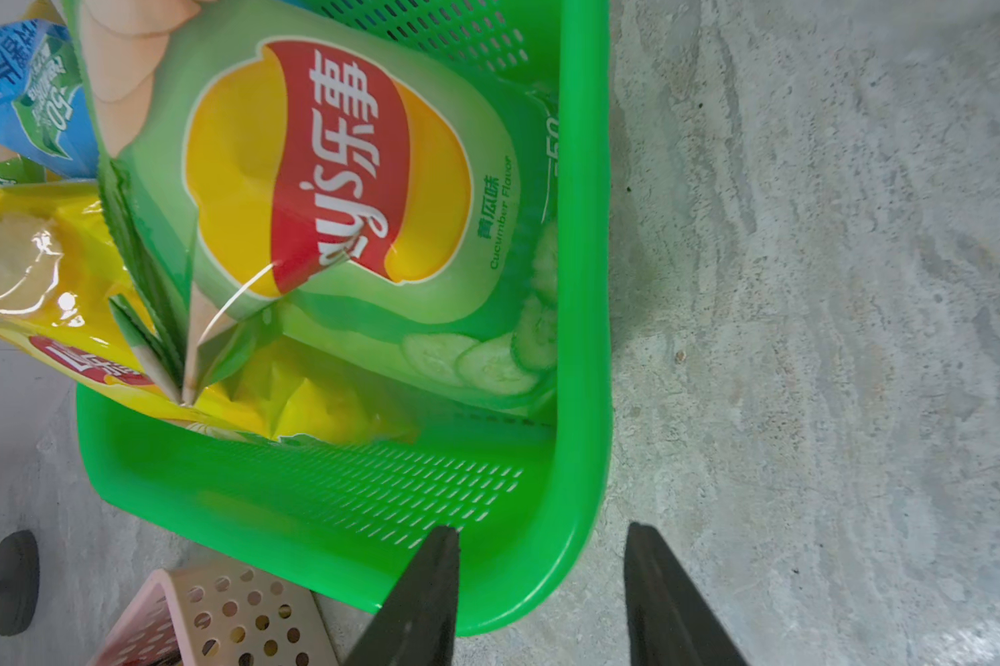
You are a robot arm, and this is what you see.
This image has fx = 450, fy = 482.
### Give the horizontal offset in the image from the fingertips to the yellow bag located at column 22, row 271.
Options: right by 7.2in | left by 7.2in
left by 7.2in

### how far is the pink basket located at column 223, row 614 off the gripper centerline, left or right?
Options: left by 7.4in | right by 7.4in
left by 7.4in

### How much up or down, in end-effector terms, separates the jaws' aim from the yellow bag located at column 22, row 271?
Options: down by 0.9in | up by 0.9in
up by 0.9in

